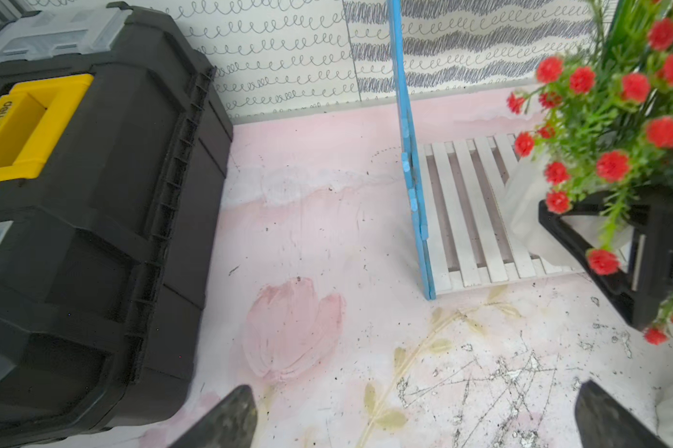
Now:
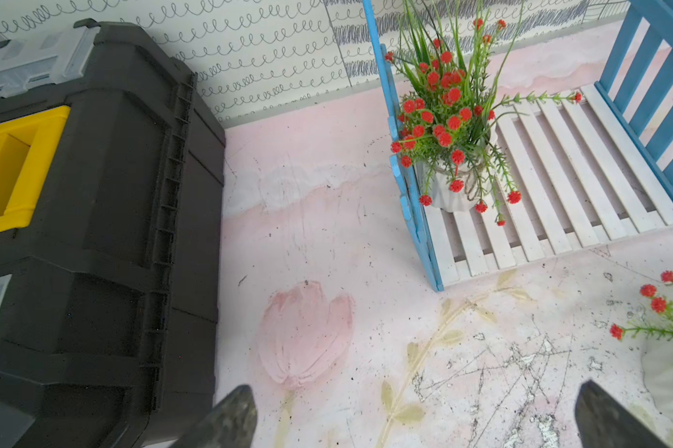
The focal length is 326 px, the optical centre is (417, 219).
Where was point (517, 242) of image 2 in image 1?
[510, 259]
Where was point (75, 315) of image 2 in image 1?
[69, 270]
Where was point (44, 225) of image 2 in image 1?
[53, 179]
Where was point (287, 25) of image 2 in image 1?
[308, 36]
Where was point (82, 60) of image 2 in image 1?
[111, 36]
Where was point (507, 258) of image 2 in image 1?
[499, 273]
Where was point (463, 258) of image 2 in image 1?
[457, 269]
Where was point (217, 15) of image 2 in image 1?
[243, 17]
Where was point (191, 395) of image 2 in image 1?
[168, 376]
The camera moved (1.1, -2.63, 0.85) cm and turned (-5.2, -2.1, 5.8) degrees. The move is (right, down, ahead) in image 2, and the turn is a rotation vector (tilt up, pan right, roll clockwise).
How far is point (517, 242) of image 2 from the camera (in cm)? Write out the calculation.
In image 1: (510, 259)
Lens distortion: small
With the camera's turn undone = (510, 259) rotated by (5.2, 2.1, -5.8) degrees = (525, 219)
Parallax in y = 219 - 242 = -23 px
Pixels from centre = 219 - 219 = 0 px
Depth = (focal length × move down - pixels from centre × move ahead) / parallax = (326 × (-2.63) - 0 × 0.85) / (-23) = (-857.38 - 0) / (-23) = -857.38 / (-23) = 37.3 cm
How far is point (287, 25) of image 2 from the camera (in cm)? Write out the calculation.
In image 1: (308, 36)
Lens distortion: small, but non-square pixels can throw off triangulation
Estimated depth ≈ 45.1 cm
